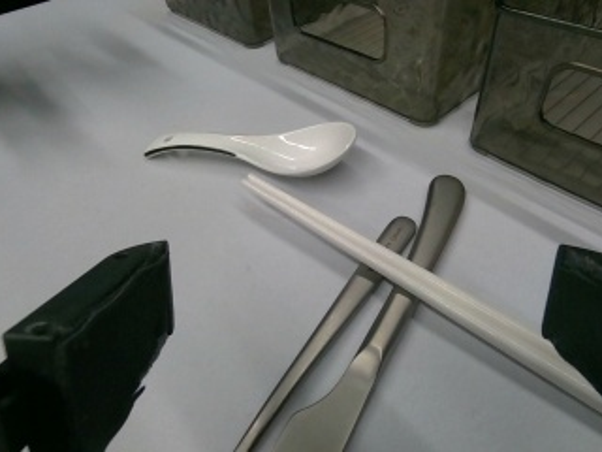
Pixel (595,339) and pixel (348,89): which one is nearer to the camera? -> Pixel (595,339).
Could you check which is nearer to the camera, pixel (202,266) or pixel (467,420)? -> Pixel (467,420).
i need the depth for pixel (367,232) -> About 19.8 cm.
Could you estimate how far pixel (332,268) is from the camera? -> About 18.7 cm.
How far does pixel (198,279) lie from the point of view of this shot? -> About 19.3 cm.
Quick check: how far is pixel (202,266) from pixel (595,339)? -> About 16.1 cm.
